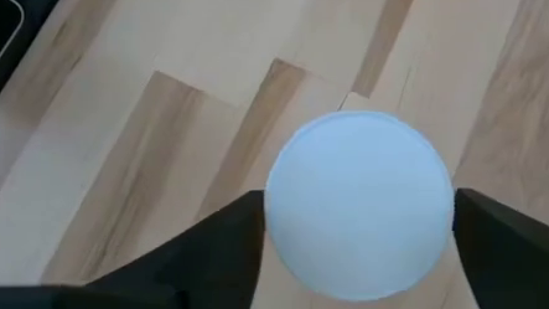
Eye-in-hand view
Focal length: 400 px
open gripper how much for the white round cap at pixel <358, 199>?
4.4 cm
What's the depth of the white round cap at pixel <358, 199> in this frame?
9.4 cm
